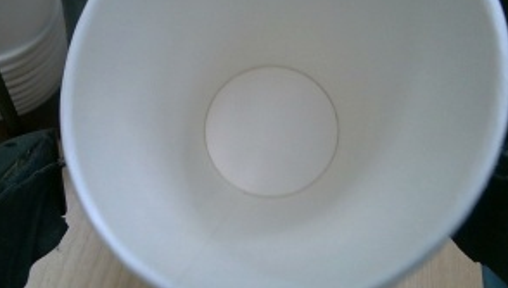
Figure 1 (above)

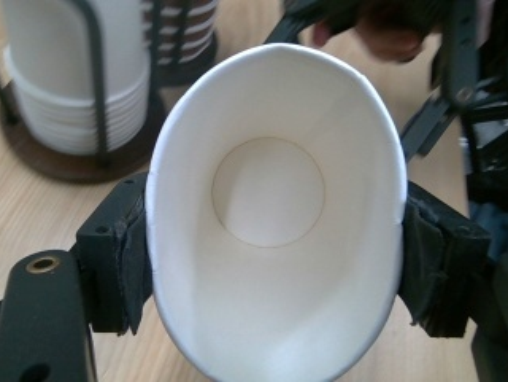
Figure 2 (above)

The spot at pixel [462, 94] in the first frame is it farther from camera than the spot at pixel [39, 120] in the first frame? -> no
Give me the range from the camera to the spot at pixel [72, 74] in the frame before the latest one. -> 8.4 centimeters
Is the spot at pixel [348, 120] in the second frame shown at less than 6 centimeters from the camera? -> no
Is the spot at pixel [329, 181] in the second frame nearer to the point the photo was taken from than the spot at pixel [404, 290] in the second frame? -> no
